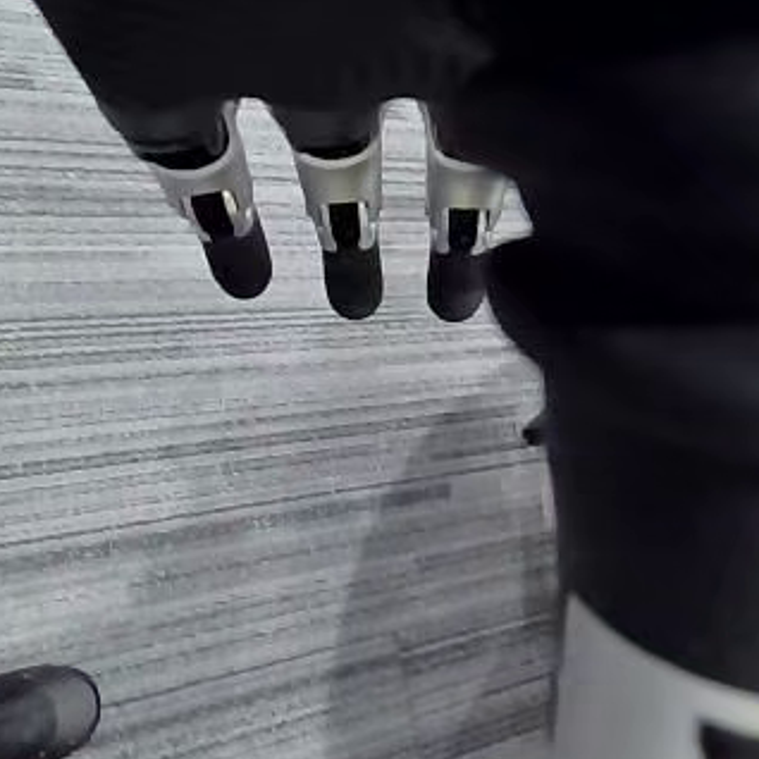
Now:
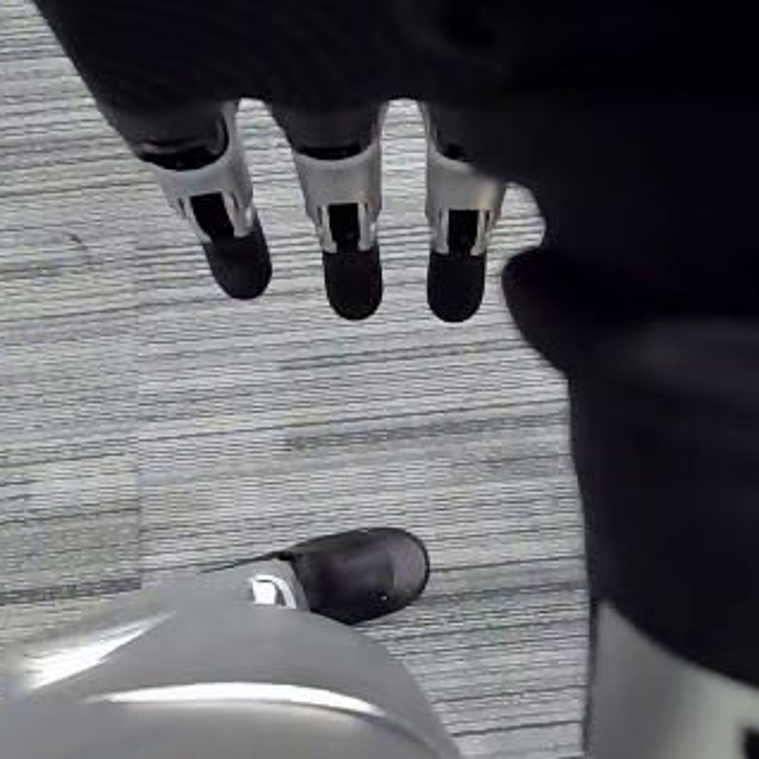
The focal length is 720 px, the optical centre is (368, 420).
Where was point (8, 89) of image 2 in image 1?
out of view
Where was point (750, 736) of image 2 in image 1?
on the gripper
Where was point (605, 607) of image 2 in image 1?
on the gripper
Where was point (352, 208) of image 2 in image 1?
on the gripper
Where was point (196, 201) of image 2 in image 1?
on the gripper
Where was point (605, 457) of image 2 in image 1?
on the gripper
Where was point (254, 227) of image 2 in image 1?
on the gripper
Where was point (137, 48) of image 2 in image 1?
on the gripper
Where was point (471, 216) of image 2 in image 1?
on the gripper
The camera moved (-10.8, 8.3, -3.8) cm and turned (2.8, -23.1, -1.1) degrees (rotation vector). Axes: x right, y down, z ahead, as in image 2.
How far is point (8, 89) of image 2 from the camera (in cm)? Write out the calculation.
In image 1: out of view, so can't triangulate
Estimated depth ≈ 64.9 cm
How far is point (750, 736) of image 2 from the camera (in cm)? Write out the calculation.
In image 1: it moves with the camera, so can't triangulate
Estimated depth ≈ 7.9 cm
